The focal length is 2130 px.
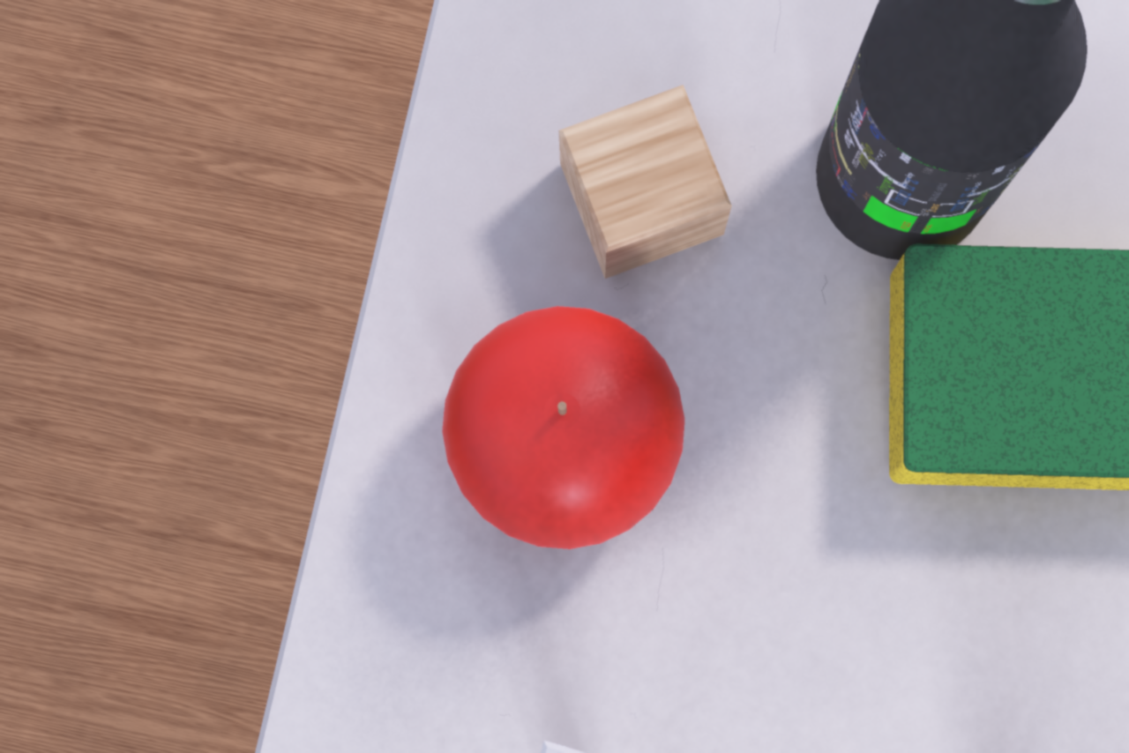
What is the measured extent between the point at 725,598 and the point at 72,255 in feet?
3.46

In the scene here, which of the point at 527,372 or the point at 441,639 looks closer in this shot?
the point at 527,372

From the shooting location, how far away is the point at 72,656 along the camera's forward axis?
5.238 feet

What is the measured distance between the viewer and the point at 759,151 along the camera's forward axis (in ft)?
2.38

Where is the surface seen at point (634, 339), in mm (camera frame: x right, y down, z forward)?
(22, -11, 659)

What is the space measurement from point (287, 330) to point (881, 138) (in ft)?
3.51

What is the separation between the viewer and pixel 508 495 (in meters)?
0.65

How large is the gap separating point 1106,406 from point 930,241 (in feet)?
0.25

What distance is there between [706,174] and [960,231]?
0.09 m

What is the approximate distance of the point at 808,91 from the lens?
2.386 feet

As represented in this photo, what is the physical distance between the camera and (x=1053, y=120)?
1.905ft

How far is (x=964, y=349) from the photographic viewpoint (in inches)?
26.48

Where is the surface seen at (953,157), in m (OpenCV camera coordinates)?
(0.108, -0.061, 0.590)

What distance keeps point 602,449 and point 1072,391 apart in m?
0.15

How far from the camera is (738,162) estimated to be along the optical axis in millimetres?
723

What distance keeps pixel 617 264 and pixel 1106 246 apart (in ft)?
0.55

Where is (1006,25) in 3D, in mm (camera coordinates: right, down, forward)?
(109, -87, 525)

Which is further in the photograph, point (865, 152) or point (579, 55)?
point (579, 55)

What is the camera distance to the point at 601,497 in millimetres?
644

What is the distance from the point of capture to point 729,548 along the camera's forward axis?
2.303 feet

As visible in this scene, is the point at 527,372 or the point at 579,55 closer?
the point at 527,372
